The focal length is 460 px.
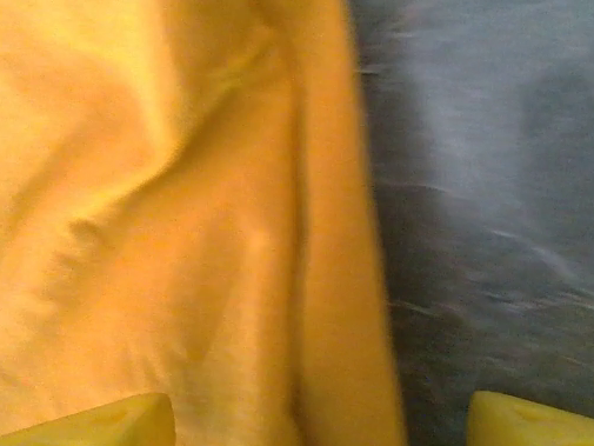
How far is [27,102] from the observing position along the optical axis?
0.145 meters

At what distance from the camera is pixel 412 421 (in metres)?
0.100

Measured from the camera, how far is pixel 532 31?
2.96 inches

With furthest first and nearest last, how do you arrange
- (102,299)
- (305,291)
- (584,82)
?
(102,299) > (305,291) > (584,82)

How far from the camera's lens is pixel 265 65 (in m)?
0.100

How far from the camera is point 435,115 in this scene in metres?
0.086

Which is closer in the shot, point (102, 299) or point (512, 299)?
point (512, 299)

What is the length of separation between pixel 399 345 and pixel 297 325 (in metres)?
0.023

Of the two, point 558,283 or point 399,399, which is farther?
point 399,399

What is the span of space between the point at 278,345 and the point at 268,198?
0.032 metres

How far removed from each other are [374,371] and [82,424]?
0.055 metres

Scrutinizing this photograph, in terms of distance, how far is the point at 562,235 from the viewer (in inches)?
3.06

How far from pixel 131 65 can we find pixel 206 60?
0.023 metres

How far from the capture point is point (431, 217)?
0.090 meters

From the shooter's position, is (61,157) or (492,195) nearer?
(492,195)

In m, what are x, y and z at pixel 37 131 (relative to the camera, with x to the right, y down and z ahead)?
(-0.080, -0.028, 0.145)

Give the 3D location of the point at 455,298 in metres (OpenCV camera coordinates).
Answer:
(0.032, 0.015, 0.090)

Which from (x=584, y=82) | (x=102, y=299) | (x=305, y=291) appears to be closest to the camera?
(x=584, y=82)

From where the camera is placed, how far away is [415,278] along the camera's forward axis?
0.094 m

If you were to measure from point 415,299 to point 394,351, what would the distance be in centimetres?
1.4

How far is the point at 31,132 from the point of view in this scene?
14.6 cm

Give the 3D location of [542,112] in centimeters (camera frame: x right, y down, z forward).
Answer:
(4.2, -1.9, 7.6)
